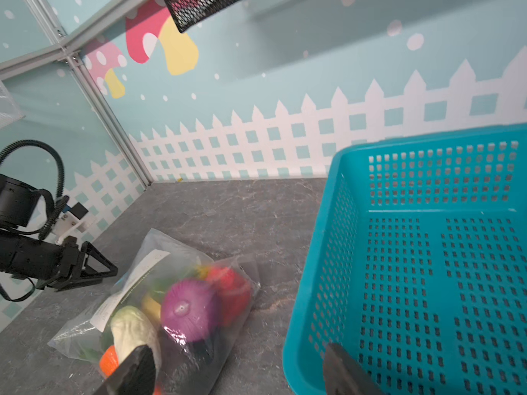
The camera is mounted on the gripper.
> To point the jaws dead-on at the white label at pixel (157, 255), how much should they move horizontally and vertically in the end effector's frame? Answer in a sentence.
The alignment correction needed for the white label at pixel (157, 255) in the gripper's own frame is 131 mm to the left and 159 mm down.
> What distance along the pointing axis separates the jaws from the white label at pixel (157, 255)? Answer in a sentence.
Only counting the approach direction, the white label is forward of the fingertip plane by 291 mm.
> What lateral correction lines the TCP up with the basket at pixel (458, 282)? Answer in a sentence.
The lateral move that lines the hand up with the basket at pixel (458, 282) is 266 mm to the right.
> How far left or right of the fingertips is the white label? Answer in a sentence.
The TCP must translate sideways to align with the white label, by 131 mm to the left.
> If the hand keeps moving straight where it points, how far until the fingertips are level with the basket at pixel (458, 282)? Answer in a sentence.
Depth-wise, along the approach, the basket at pixel (458, 282) lies in front of the fingers by 176 mm.
